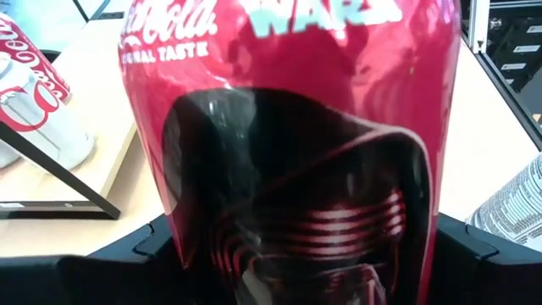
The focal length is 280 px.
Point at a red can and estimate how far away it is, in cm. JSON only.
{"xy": [289, 91], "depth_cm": 4.8}
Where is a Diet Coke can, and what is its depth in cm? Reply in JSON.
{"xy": [35, 113], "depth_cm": 25.4}
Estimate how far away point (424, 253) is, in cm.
6.3
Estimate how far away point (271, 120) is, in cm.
5.0
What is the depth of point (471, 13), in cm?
49.5
